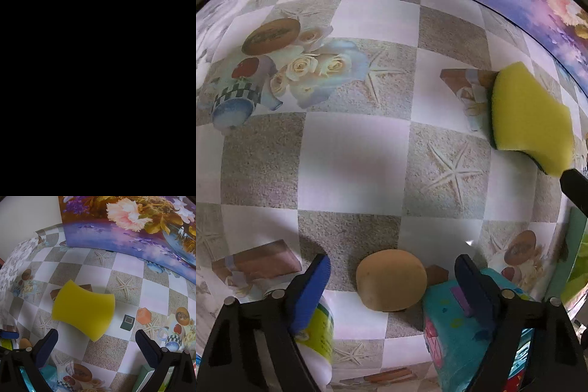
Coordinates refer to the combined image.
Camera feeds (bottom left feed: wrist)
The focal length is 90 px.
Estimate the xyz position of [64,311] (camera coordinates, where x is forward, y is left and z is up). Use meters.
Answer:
(0.135, 0.051, -0.026)

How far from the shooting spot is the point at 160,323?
0.448 ft

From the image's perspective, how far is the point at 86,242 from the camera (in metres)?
0.203

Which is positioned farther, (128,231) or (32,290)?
(32,290)

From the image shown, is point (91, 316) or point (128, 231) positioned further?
point (128, 231)

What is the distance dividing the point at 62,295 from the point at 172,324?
21.2cm

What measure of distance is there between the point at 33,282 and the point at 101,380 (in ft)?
0.914

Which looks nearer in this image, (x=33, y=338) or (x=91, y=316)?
(x=91, y=316)

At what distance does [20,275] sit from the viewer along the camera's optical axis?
228 millimetres

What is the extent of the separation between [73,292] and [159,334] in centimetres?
16.9

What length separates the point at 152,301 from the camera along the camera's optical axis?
153 millimetres

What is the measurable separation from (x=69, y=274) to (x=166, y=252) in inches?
8.70

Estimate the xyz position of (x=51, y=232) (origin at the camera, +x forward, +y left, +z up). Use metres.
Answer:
(0.245, 0.161, 0.221)

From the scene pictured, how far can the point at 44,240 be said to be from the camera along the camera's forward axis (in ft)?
0.876

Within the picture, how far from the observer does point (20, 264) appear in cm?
25.2

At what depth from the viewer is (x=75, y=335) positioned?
0.149m

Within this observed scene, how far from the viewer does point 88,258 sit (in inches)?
8.04
